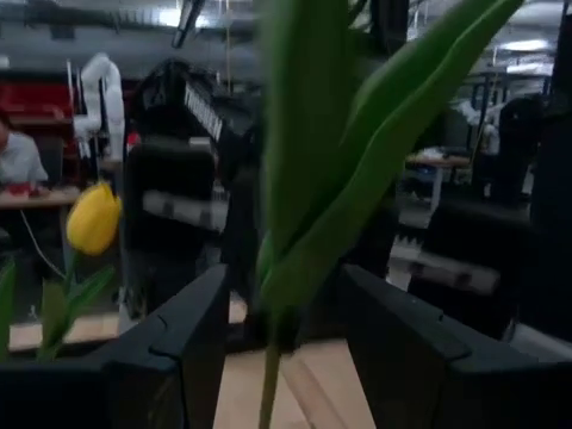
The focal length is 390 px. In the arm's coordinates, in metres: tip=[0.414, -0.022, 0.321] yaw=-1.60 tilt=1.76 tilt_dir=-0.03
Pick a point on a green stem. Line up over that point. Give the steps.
Green stem: at (272, 349)
Spot straight below the gripper: (290, 324)
Gap right in the picture ~ -0.006 m
Gap up in the picture ~ 0.002 m
Picture right, in the arm's axes = (cos(yaw), sin(yaw)) = (cos(-1.60), sin(-1.60)) = (-0.029, -1.000)
Picture up, in the arm's axes = (-sin(yaw), cos(yaw)) = (1.000, -0.029)
Move = gap right * picture right + gap up * picture up = -0.006 * (-0.029, -1.000) + 0.002 * (1.000, -0.029) = (0.002, 0.006) m
Goal = tip + move = (0.414, -0.022) + (0.002, 0.006) = (0.416, -0.016) m
Length of the move = sqrt(0.002**2 + 0.006**2) = 0.006 m
Already lined up (within 0.02 m)? 0.006 < 0.02, so yes
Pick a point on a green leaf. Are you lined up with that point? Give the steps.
Green leaf: at (2, 298)
Spot straight below the gripper: (290, 324)
Gap right in the picture ~ -0.194 m
Gap up in the picture ~ 0.156 m
Picture right, in the arm's axes = (cos(yaw), sin(yaw)) = (cos(-1.60), sin(-1.60)) = (-0.029, -1.000)
Picture up, in the arm's axes = (-sin(yaw), cos(yaw)) = (1.000, -0.029)
Move = gap right * picture right + gap up * picture up = -0.194 * (-0.029, -1.000) + 0.156 * (1.000, -0.029) = (0.162, 0.189) m
Goal = tip + move = (0.414, -0.022) + (0.162, 0.189) = (0.576, 0.167) m
Length of the move = sqrt(0.162**2 + 0.189**2) = 0.249 m
Lined up (within 0.02 m)? 0.249 >= 0.02, so no
